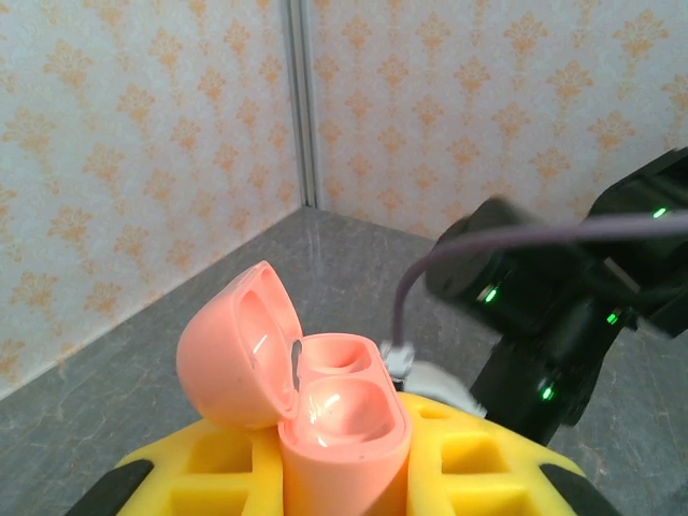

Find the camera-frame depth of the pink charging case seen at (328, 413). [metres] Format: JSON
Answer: {"answer_m": 0.070}
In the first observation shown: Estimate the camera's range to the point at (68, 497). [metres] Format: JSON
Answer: {"answer_m": 0.413}
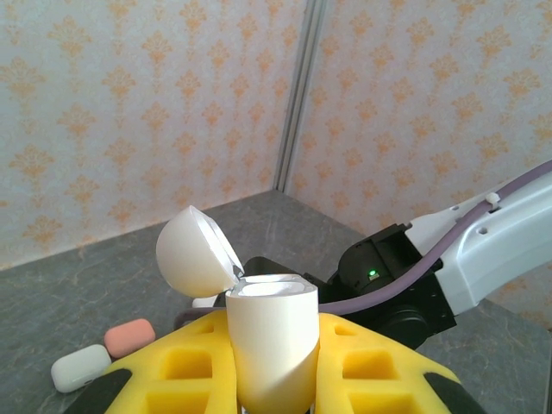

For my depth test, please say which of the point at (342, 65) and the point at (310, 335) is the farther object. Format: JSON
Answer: {"answer": "point at (342, 65)"}
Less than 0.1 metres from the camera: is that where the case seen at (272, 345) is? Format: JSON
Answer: {"answer": true}
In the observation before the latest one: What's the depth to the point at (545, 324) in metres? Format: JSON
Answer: {"answer_m": 0.240}
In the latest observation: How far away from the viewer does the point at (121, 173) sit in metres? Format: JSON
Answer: {"answer_m": 0.648}
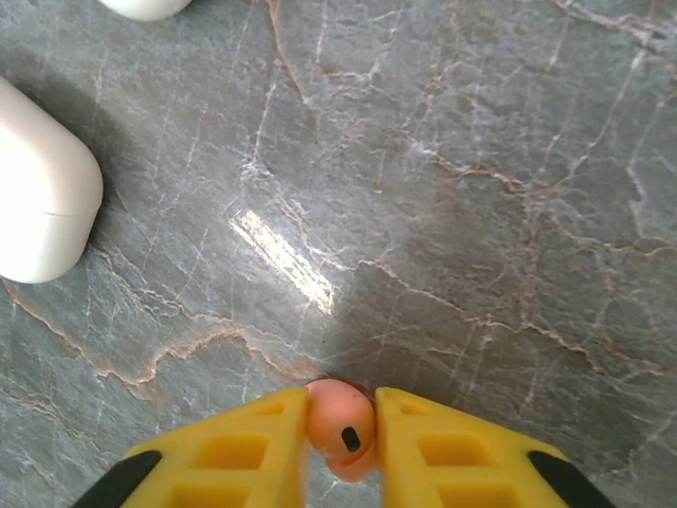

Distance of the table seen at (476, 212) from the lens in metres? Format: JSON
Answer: {"answer_m": 0.079}
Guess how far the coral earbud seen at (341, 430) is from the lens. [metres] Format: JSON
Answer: {"answer_m": 0.083}
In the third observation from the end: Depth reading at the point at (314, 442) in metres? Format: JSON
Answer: {"answer_m": 0.062}
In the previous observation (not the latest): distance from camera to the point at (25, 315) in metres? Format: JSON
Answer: {"answer_m": 0.463}
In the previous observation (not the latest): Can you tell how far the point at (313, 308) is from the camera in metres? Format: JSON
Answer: {"answer_m": 0.071}
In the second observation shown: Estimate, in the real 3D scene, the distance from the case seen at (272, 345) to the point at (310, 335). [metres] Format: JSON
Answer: {"answer_m": 0.009}
